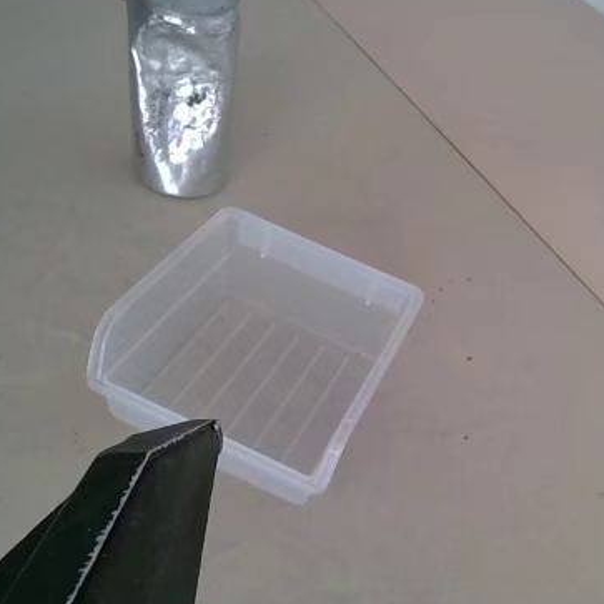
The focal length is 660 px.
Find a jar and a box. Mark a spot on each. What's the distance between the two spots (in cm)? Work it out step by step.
Jar: at (185, 87), depth: about 32.2 cm
Box: at (257, 350), depth: about 31.2 cm
Difference in the image plane: about 13.6 cm
Depth difference = 32.2 - 31.2 = 1.0 cm
Straight-line distance = sqrt(difference in the image plane^2 + depth difference^2) = sqrt(13.6^2 + 1.0^2) = 13.6 cm
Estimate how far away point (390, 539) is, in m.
0.261
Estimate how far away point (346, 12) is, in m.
0.616
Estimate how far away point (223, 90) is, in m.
0.334
